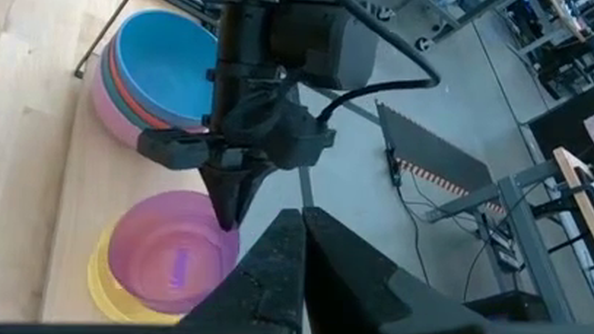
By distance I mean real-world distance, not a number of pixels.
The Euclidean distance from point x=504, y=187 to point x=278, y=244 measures 2.77 m.
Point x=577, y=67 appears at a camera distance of 5.78 m.
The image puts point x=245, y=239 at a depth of 1.85 m.
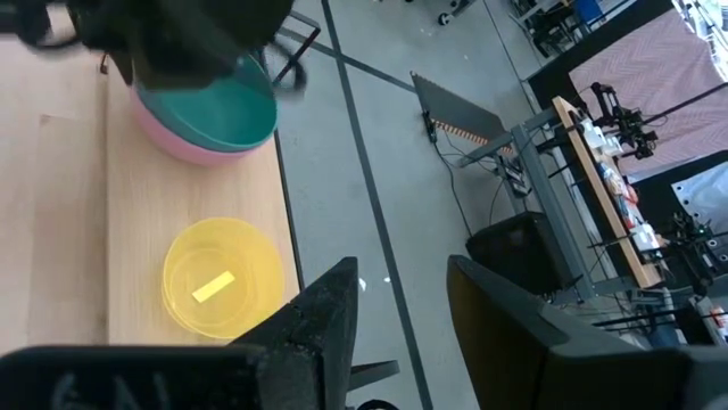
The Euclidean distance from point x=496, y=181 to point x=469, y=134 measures 0.46 m.
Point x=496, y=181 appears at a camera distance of 3.12 m.
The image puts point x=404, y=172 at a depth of 2.29 m.
